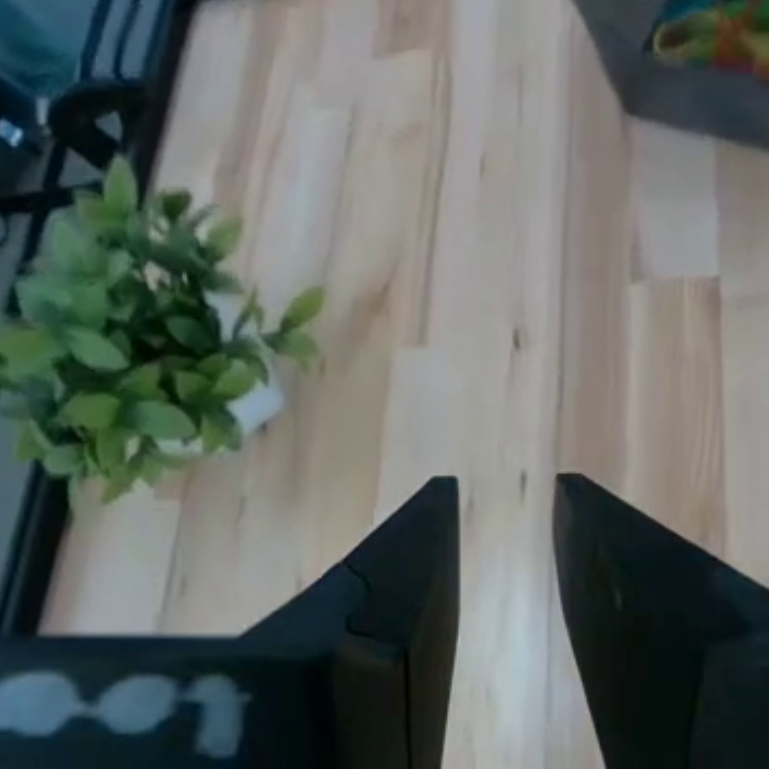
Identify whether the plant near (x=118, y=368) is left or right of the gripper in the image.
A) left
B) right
A
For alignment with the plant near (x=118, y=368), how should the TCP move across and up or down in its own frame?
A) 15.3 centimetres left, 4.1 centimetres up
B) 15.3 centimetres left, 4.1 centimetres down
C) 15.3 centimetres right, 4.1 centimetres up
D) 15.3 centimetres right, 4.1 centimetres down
B
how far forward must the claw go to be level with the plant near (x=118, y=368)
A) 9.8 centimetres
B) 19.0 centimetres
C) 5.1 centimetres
B
